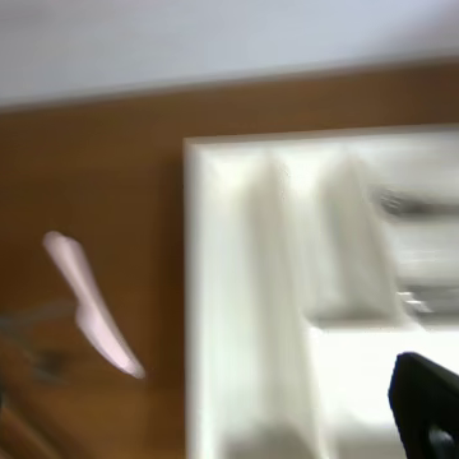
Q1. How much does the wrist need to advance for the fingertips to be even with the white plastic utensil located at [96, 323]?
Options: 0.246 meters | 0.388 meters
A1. 0.246 meters

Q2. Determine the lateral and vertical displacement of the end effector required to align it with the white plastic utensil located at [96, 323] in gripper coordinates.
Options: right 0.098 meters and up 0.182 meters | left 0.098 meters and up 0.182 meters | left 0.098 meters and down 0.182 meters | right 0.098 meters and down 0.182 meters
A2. left 0.098 meters and down 0.182 meters

